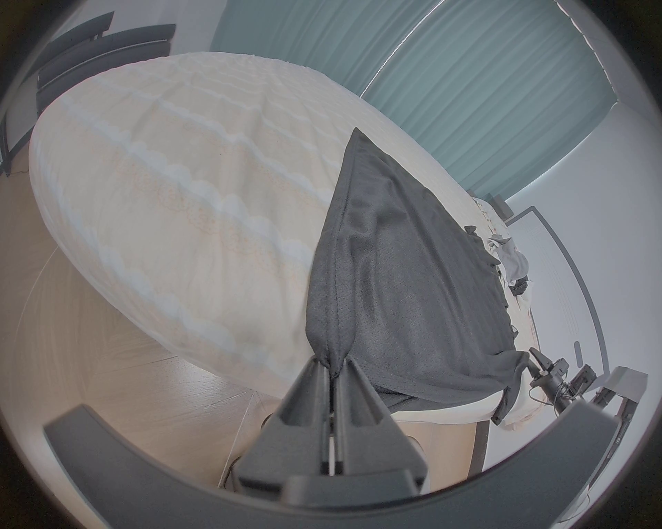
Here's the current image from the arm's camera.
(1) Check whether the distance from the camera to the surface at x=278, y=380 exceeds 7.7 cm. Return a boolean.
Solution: True
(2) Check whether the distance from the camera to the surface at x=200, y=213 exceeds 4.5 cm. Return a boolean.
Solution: True
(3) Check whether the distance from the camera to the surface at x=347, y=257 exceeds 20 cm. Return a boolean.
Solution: False
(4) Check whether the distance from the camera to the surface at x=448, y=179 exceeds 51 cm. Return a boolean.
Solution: True
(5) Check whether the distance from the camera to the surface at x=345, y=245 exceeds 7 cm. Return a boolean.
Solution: True
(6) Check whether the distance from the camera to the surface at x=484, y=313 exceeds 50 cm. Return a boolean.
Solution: False
